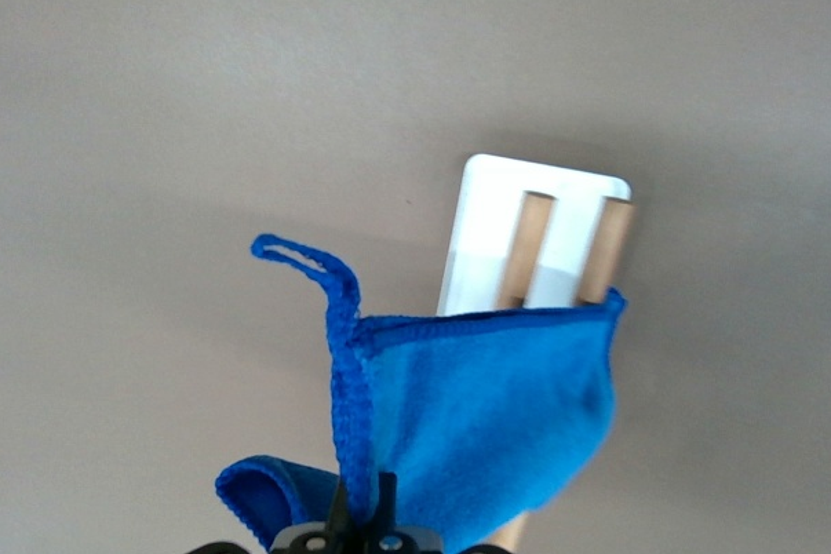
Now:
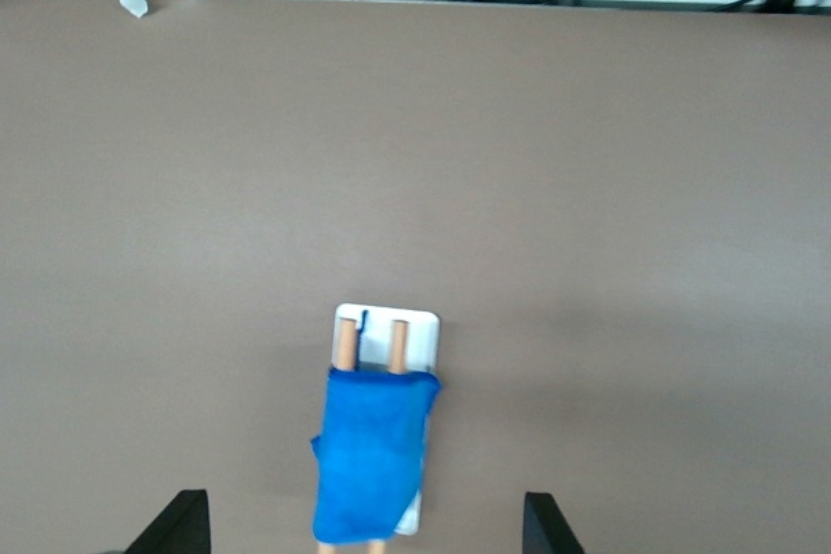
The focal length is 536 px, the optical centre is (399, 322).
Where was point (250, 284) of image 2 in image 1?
[326, 111]
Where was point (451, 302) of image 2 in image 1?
[651, 161]
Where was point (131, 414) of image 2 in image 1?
[155, 295]
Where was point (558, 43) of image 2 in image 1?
out of view
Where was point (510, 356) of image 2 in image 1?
[728, 254]
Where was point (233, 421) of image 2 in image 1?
[298, 315]
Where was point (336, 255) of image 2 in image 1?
[472, 69]
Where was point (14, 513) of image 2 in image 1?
[20, 404]
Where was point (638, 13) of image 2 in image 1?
out of view
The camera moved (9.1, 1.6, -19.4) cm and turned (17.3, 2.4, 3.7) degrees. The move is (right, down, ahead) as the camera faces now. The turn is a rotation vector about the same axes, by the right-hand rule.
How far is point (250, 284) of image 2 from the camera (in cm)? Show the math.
In image 1: (326, 111)
Lens distortion: small
Corrected for the turn = (326, 111) rotated by (-17.3, -2.4, -3.7) degrees = (301, 287)
Parallax in x = 301 − 250 = 51 px
Pixels from centre = 301 − 399 = -98 px
Depth = (focal length × move right − pixels from centre × move ahead) ÷ parallax = (536 × 9.1 − (-98) × (-19.4)) ÷ 51 = (4877.6 − 1901.2) ÷ 51 = 2976.4 ÷ 51 = 58.4 cm
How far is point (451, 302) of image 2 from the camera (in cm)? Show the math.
In image 1: (651, 161)
Lens distortion: small
Corrected for the turn = (651, 161) rotated by (-17.3, -2.4, -3.7) degrees = (608, 315)
Parallax in x = 608 − 451 = 157 px
Pixels from centre = 608 − 399 = 209 px
Depth = (focal length × move right − pixels from centre × move ahead) ÷ parallax = (536 × 9.1 − 209 × (-19.4)) ÷ 157 = (4877.6 − (-4054.6)) ÷ 157 = 8932.2 ÷ 157 = 56.9 cm
